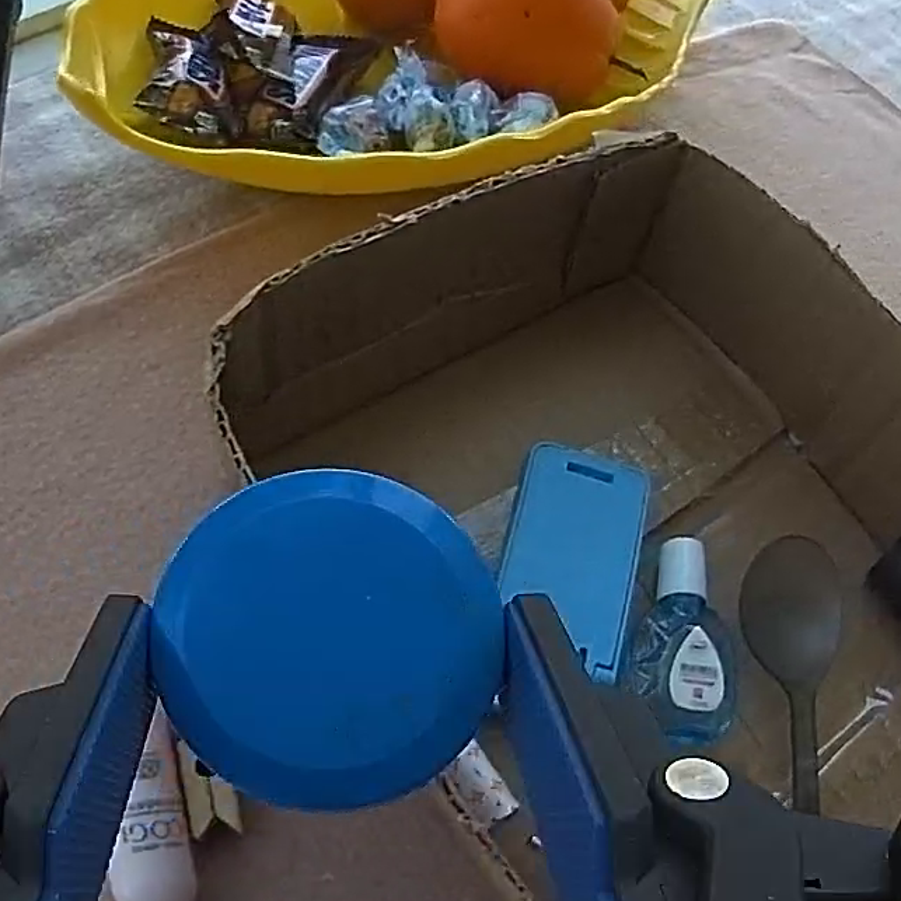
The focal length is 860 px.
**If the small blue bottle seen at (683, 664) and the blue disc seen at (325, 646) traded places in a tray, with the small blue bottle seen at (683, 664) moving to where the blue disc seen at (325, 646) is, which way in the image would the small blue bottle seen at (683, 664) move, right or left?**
left

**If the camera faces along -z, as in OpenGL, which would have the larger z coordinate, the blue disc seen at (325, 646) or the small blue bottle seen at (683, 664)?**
the blue disc

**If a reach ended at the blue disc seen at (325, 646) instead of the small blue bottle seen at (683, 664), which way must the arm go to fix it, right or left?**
right

